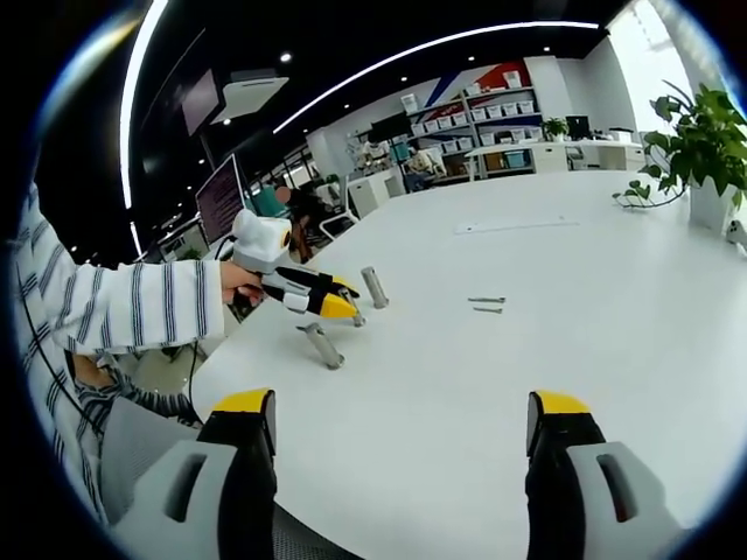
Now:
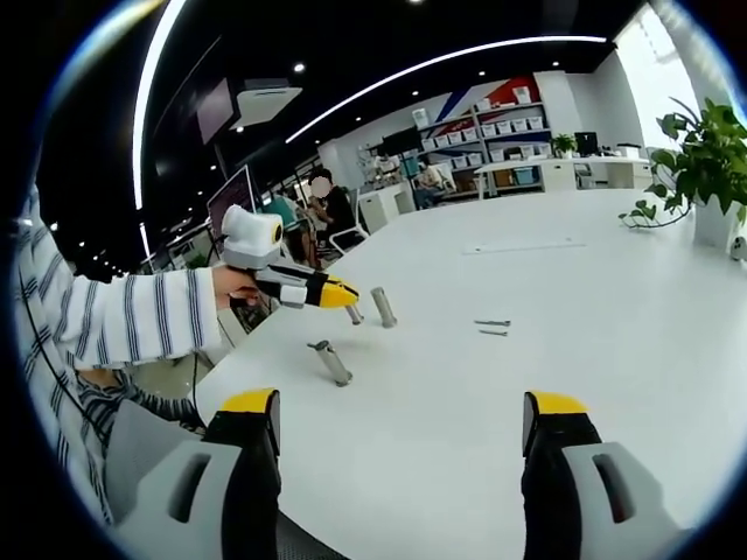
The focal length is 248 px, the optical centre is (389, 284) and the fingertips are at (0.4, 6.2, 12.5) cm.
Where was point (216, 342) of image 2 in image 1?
[219, 330]
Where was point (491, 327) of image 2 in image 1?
[485, 304]
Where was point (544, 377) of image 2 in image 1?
[539, 356]
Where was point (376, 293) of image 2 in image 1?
[366, 273]
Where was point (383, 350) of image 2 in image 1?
[375, 332]
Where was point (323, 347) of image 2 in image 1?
[313, 329]
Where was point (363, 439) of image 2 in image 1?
[357, 423]
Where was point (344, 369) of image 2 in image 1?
[336, 351]
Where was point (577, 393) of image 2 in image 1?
[573, 380]
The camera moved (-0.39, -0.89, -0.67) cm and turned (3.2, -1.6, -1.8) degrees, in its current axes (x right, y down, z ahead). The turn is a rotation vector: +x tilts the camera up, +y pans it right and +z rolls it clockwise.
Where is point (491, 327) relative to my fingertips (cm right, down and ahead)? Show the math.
Match in image 1: (485, 304)
Lens distortion: small
With the camera's turn undone = (485, 304) rotated by (-3.2, 1.6, 1.8) degrees = (493, 322)
Shift in y = 322 - 327 = -5 px, too small to triangulate
Estimated depth ≈ 30.5 cm
Right of the camera ≈ 13.5 cm
Down from the camera ≈ 5.6 cm
From the fingertips = (right, down, depth) - fingertips = (13.5, 5.6, 30.5) - (0.4, 6.2, 12.5) = (13.1, -0.6, 18.0) cm
Would the fingertips close on that exact spot? no
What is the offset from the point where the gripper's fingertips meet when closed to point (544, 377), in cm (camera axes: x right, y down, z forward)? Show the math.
Match in image 1: (539, 356)
Lens distortion: too large to triangulate
Estimated depth ≈ 20.5 cm
Right of the camera ≈ 16.0 cm
Down from the camera ≈ 9.5 cm
From the fingertips = (right, down, depth) - fingertips = (16.0, 9.5, 20.5) - (0.4, 6.2, 12.5) = (15.6, 3.3, 8.0) cm
Would the fingertips close on that exact spot? no
